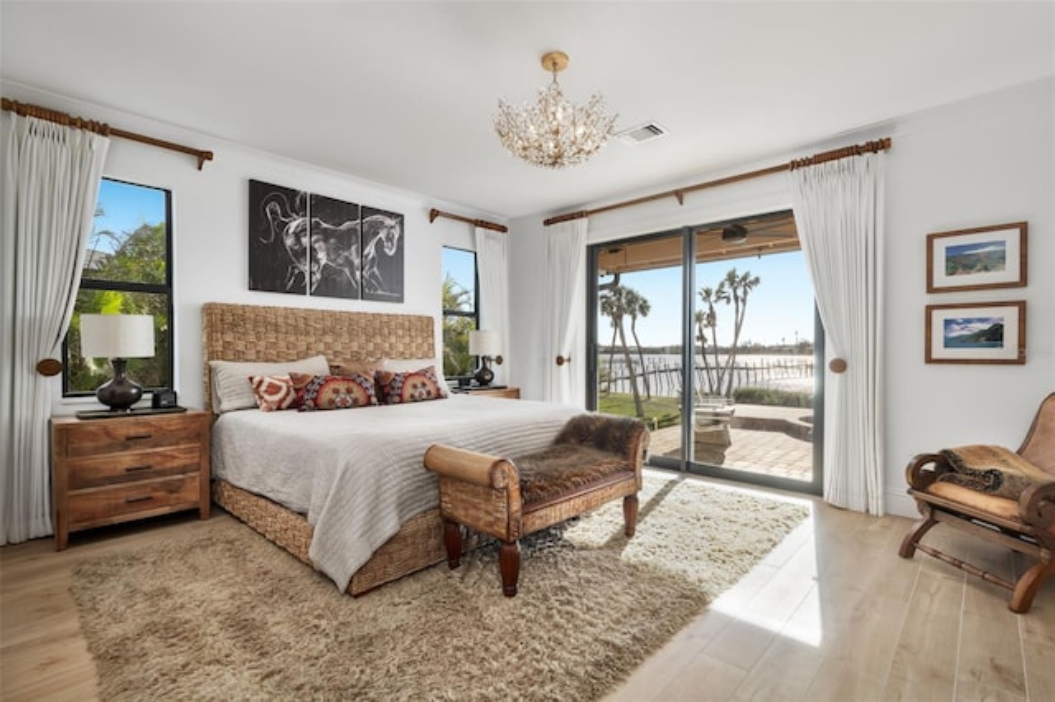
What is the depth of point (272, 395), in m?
3.396
